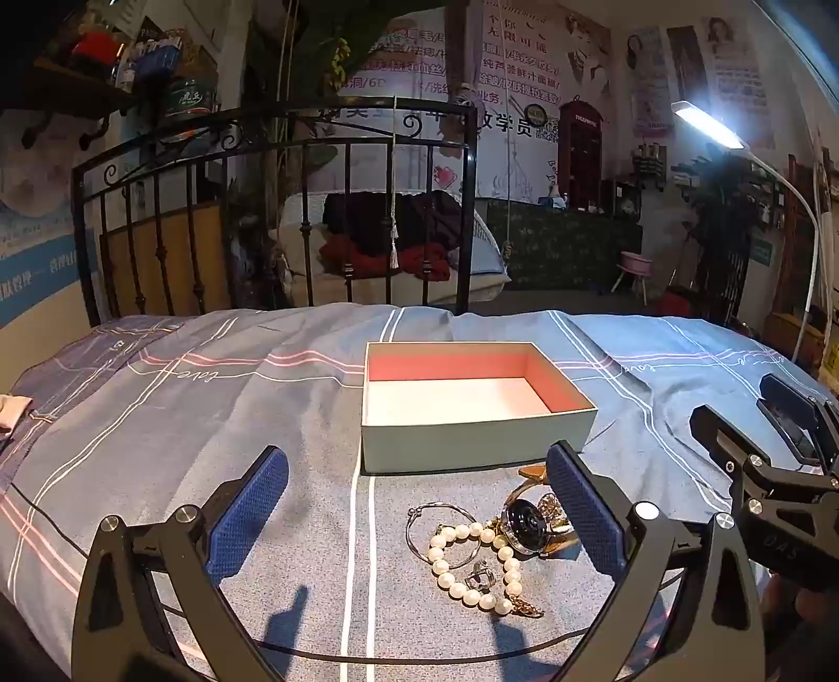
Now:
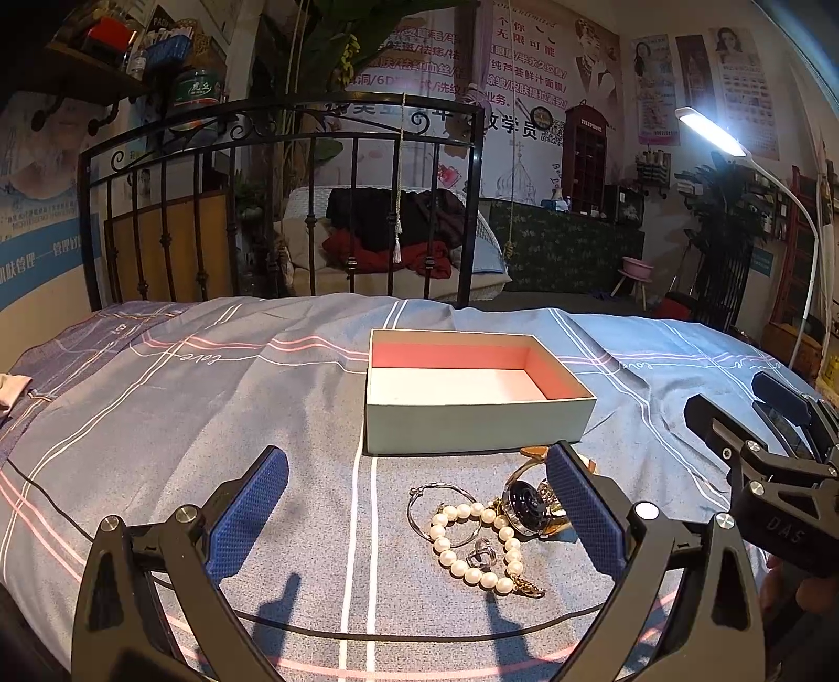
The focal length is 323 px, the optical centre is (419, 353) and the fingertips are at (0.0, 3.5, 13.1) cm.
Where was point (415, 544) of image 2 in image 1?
[413, 566]
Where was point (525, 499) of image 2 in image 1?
[524, 517]
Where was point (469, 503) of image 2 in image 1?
[468, 523]
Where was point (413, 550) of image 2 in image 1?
[412, 573]
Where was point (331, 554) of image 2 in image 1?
[330, 578]
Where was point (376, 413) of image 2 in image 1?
[372, 433]
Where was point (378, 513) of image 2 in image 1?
[376, 535]
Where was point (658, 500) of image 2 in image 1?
[660, 503]
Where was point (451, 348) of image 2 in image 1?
[449, 358]
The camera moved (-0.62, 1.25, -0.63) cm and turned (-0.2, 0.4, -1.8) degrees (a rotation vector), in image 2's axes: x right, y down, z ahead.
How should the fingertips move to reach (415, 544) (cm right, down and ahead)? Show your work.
In image 1: (413, 566)
Lens distortion: too large to triangulate
Depth by eye ≈ 17.2 cm
Right of the camera ≈ -0.2 cm
Down from the camera ≈ 11.6 cm
Offset = (right, down, depth) - fingertips = (-0.2, 11.6, 17.2) - (0.0, 3.5, 13.1) = (-0.2, 8.1, 4.1) cm
Between the fingers? no
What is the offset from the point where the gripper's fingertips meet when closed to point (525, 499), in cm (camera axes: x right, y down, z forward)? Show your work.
In image 1: (524, 517)
Lens distortion: too large to triangulate
Depth by eye ≈ 18.4 cm
Right of the camera ≈ 6.8 cm
Down from the camera ≈ 9.3 cm
Offset = (right, down, depth) - fingertips = (6.8, 9.3, 18.4) - (0.0, 3.5, 13.1) = (6.8, 5.8, 5.3) cm
Between the fingers? no
